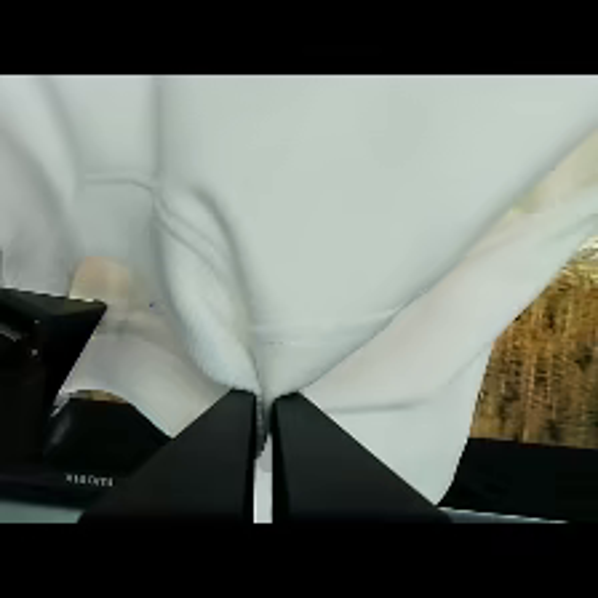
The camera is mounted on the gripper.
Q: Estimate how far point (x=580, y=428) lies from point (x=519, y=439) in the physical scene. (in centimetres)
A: about 3 cm
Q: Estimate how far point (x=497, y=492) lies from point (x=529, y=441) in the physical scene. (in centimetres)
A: about 3 cm
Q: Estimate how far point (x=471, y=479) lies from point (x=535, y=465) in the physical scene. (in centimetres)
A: about 3 cm
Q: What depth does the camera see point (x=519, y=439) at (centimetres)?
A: about 32 cm
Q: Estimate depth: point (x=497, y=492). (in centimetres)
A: about 31 cm
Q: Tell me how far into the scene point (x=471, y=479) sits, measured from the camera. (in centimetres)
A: about 32 cm
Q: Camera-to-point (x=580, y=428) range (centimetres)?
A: about 31 cm
